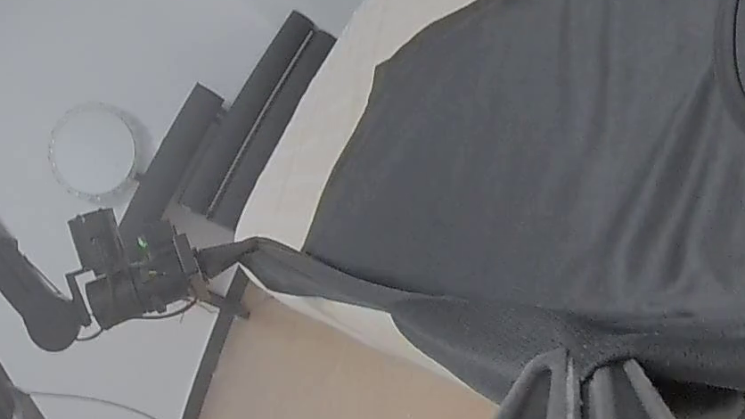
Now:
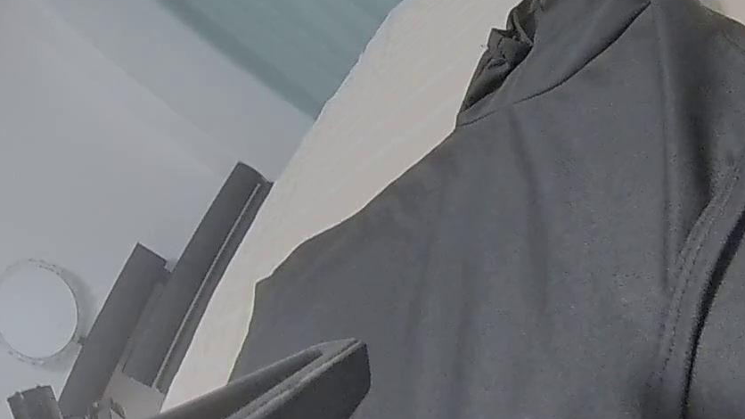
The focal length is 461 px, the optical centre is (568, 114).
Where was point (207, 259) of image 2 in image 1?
[260, 101]
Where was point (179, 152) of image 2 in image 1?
[238, 0]
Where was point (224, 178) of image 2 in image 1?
[278, 26]
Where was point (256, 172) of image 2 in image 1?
[309, 20]
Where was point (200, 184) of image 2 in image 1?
[255, 31]
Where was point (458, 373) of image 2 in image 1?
[607, 33]
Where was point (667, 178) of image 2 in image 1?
out of view
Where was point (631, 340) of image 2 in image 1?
out of view
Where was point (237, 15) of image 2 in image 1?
out of view
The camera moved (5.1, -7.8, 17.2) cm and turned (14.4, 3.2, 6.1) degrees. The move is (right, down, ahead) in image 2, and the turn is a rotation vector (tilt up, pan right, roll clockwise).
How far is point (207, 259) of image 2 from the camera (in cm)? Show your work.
Same point in image 1: (260, 101)
Lens distortion: too large to triangulate
Depth ≈ 179.6 cm
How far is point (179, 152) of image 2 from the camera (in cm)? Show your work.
Same point in image 1: (238, 0)
Lens distortion: too large to triangulate
Depth ≈ 190.0 cm
